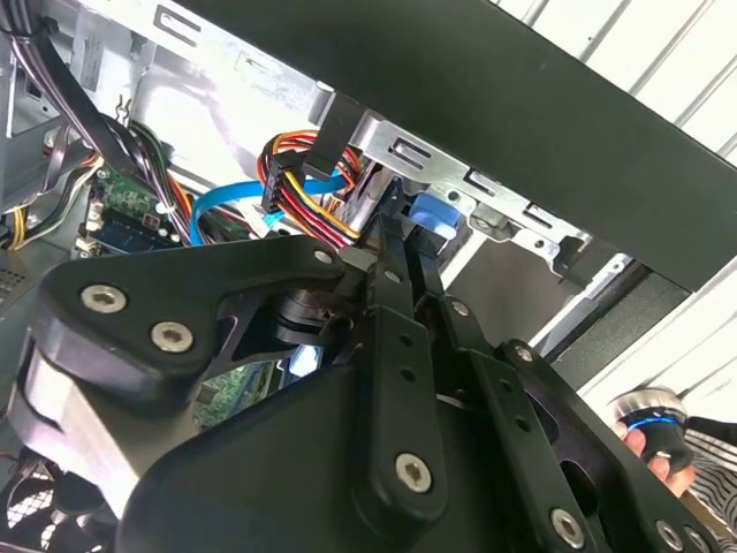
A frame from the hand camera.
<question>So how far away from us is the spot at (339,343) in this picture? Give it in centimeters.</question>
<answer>11.6 centimeters from the camera.</answer>
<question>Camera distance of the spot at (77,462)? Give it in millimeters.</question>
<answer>Maybe 75 millimeters.</answer>
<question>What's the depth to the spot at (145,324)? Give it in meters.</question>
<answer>Around 0.072 meters.</answer>
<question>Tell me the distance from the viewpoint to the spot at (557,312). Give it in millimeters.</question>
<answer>Maybe 164 millimeters.</answer>
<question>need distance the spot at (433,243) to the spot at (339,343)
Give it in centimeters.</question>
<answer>They're about 6.4 centimeters apart.</answer>
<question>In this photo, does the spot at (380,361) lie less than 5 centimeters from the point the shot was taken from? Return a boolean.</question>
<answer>false</answer>
